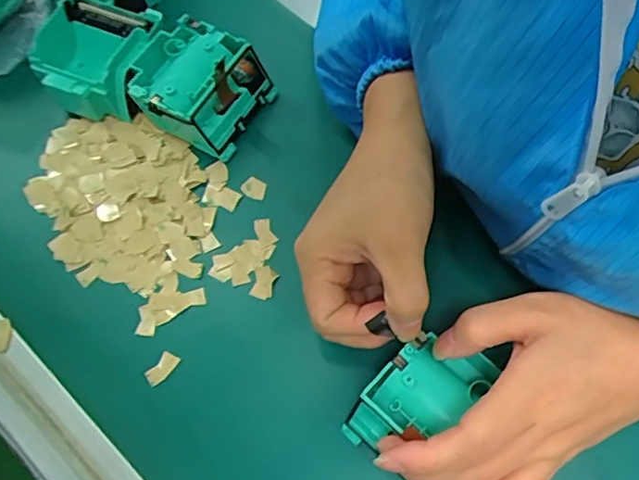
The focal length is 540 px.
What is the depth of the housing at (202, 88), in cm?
36.6
